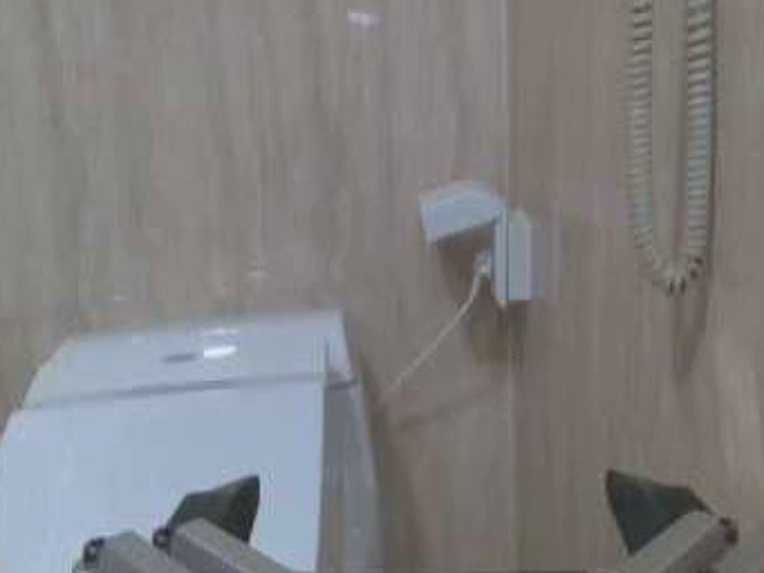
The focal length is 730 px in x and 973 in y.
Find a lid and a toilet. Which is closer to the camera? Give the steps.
Lid: at (245, 352), depth ≈ 89.5 cm
Toilet: at (135, 419), depth ≈ 78.3 cm
Comparison: 78.3 < 89.5
Closer: toilet
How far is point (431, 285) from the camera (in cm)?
112.2
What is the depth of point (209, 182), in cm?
108.5
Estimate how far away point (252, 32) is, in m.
1.059
